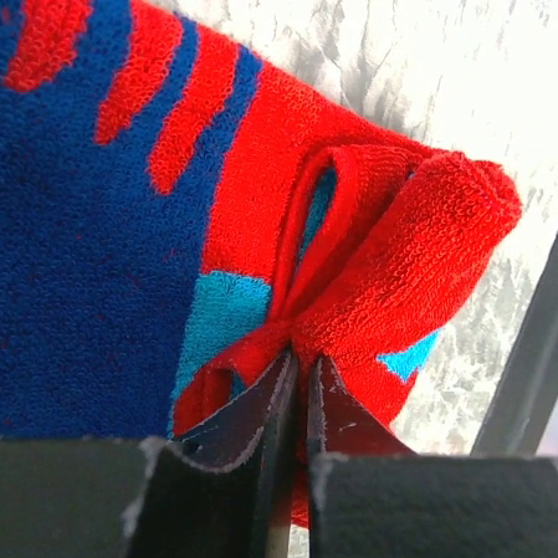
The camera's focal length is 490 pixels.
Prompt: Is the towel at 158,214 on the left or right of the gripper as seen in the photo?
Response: left

